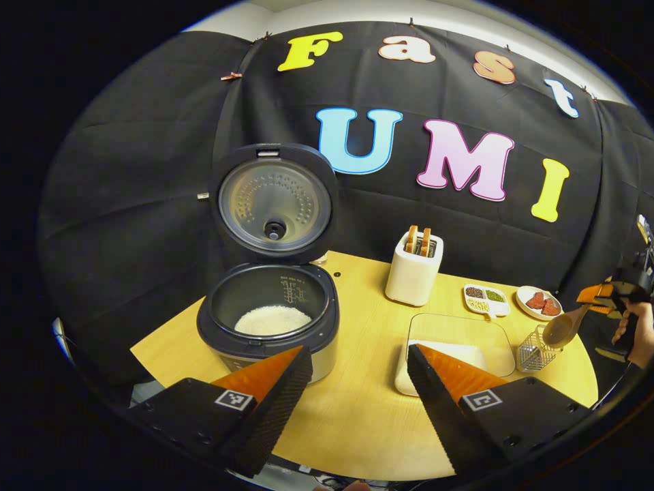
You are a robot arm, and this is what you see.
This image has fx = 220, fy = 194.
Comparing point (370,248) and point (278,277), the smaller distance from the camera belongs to point (278,277).
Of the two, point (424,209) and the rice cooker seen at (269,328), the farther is point (424,209).
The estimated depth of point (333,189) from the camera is 34 centimeters.
